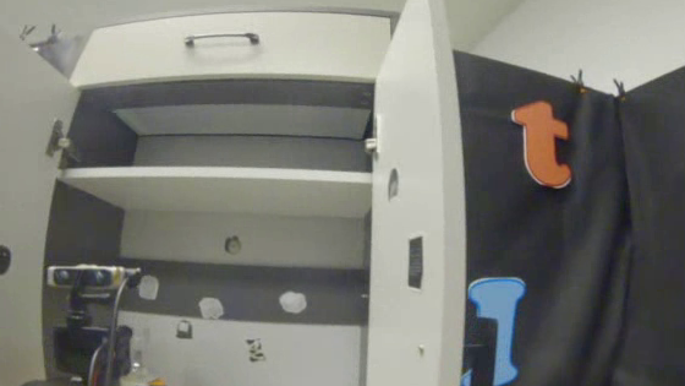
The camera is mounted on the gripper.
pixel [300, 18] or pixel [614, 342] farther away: pixel [614, 342]
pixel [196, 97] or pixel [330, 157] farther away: pixel [330, 157]
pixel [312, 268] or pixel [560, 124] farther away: pixel [560, 124]
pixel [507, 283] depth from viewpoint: 849 millimetres
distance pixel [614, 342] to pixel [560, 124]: 726 millimetres
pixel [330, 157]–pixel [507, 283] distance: 527 millimetres
